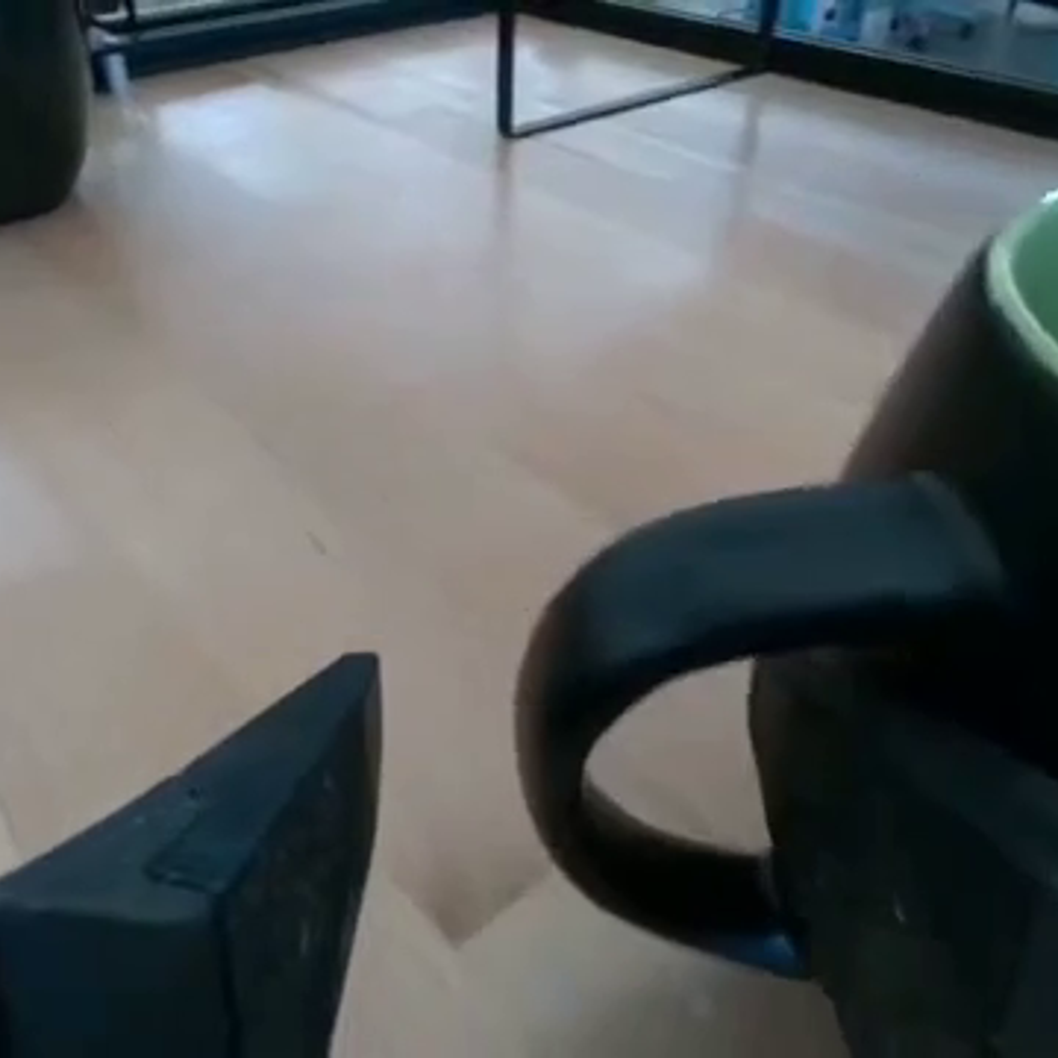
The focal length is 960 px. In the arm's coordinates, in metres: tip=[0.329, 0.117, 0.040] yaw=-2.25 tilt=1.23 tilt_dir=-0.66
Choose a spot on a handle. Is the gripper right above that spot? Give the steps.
Handle: at (718, 633)
Where the gripper would land: (572, 948)
Offset right in the picture ≈ 0.010 m
Offset up in the picture ≈ -0.019 m, after correcting for the viewing angle (in raw pixels, the point is above the landing spot)
Picture right, in the arm's axes = (cos(yaw), sin(yaw)) = (cos(-2.25), sin(-2.25)) = (-0.628, -0.778)
Picture up, in the arm's axes = (-sin(yaw), cos(yaw)) = (0.778, -0.628)
Move = offset right × picture right + offset up × picture up = 0.010 × (-0.628, -0.778) + (-0.019) × (0.778, -0.628) = (-0.021, 0.004) m
New position = tip + move = (0.329, 0.117) + (-0.021, 0.004) = (0.308, 0.121) m
Distance to move = √((-0.021)² + 0.004²) = 0.021 m
Lined up (within 0.02 m)? 0.021 ≥ 0.02, so no
